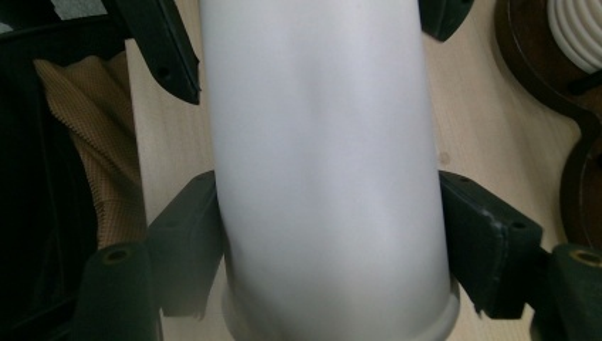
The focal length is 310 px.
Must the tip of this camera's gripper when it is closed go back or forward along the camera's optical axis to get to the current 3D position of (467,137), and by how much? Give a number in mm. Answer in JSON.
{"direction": "forward", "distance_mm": 44}

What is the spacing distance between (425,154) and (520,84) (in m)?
0.142

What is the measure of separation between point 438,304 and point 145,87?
162 millimetres

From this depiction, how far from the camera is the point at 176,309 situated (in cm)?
6.3

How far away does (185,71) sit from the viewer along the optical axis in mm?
79

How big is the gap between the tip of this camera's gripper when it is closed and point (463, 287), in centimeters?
5.4

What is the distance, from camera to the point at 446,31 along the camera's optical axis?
3.57 inches

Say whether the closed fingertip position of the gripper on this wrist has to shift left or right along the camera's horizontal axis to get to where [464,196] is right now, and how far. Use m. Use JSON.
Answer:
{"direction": "right", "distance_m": 0.030}

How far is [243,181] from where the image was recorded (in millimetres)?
60

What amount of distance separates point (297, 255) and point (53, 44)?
38.6cm

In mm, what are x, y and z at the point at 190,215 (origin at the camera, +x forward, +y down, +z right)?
(65, 10, -23)

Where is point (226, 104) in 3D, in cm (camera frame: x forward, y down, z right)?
(6.0, -1.3, -1.4)

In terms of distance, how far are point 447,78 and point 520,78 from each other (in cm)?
3.7

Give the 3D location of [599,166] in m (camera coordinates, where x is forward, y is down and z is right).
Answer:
(0.143, -0.001, 0.139)

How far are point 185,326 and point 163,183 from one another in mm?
67

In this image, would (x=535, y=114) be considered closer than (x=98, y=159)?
Yes

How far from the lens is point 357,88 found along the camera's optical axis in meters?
0.053

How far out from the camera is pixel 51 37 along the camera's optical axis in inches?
12.47

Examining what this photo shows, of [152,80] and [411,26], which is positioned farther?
[152,80]

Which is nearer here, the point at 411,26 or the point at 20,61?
the point at 411,26

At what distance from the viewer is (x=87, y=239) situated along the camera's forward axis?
0.203 metres

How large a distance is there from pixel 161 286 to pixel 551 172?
0.181m

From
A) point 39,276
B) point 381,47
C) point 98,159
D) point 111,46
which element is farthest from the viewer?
point 111,46

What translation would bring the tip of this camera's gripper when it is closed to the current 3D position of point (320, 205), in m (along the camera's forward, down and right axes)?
(-0.058, 0.000, -0.005)

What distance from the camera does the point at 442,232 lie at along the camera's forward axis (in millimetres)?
68

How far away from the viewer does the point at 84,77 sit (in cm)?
26.4

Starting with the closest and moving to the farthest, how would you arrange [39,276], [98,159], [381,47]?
[381,47] → [39,276] → [98,159]
